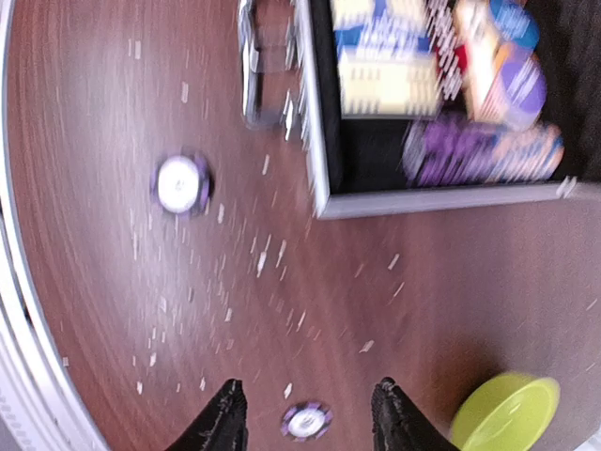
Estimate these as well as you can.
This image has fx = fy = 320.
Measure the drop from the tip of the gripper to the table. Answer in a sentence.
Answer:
The fingertips are 12.0 centimeters off the table.
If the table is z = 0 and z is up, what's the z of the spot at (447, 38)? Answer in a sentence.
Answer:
Relative to the table, the height of the spot at (447, 38) is 2.0 centimeters.
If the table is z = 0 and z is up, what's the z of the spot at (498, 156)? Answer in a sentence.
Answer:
Relative to the table, the height of the spot at (498, 156) is 4.5 centimeters.
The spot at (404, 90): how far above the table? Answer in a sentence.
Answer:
Relative to the table, the height of the spot at (404, 90) is 2.6 centimeters.
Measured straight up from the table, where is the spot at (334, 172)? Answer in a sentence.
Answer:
Relative to the table, the height of the spot at (334, 172) is 3.6 centimeters.
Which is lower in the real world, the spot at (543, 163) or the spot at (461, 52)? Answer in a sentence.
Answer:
Of the spot at (543, 163) and the spot at (461, 52), the spot at (461, 52) is lower.
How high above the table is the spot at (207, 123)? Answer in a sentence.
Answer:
Measured up from the table, the spot at (207, 123) is at 0.0 centimeters.
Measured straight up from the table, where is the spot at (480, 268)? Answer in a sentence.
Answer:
Relative to the table, the height of the spot at (480, 268) is 0.0 centimeters.
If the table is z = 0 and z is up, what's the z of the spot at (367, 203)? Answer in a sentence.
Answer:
The spot at (367, 203) is 3.2 centimeters above the table.
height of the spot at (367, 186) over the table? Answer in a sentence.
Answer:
Measured up from the table, the spot at (367, 186) is at 2.3 centimeters.
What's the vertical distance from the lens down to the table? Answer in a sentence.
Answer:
The camera is 20.4 centimeters above the table.
